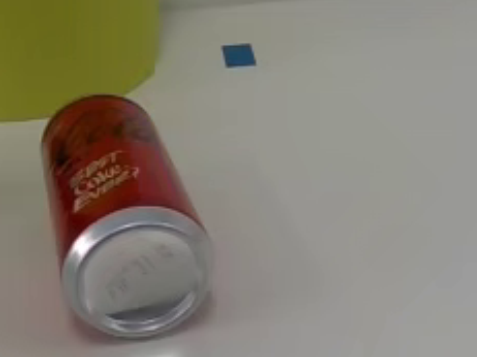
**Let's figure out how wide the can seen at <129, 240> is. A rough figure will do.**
5 centimeters

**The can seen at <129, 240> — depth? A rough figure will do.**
26 centimeters

